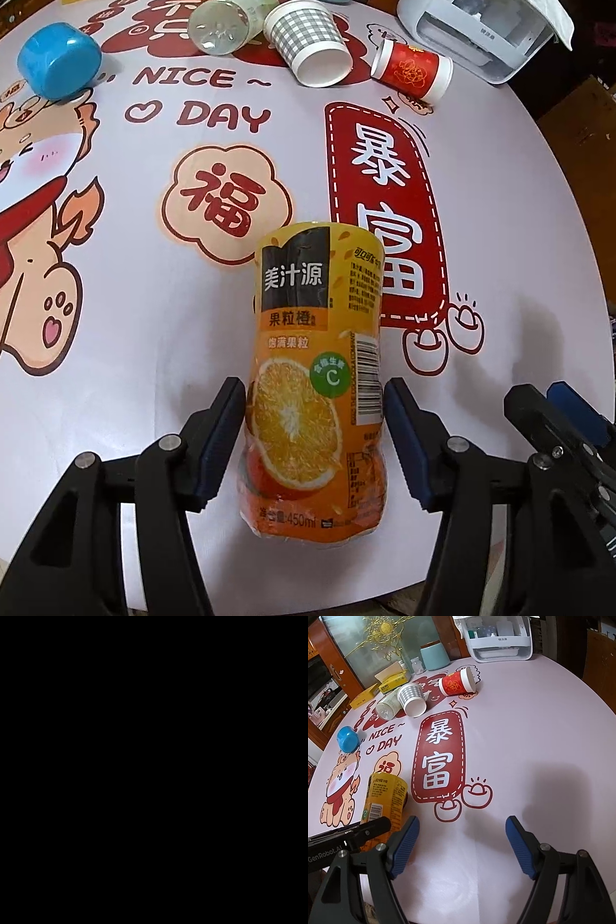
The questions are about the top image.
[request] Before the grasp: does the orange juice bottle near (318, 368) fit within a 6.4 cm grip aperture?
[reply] yes
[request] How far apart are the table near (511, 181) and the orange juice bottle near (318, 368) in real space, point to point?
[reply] about 37 cm
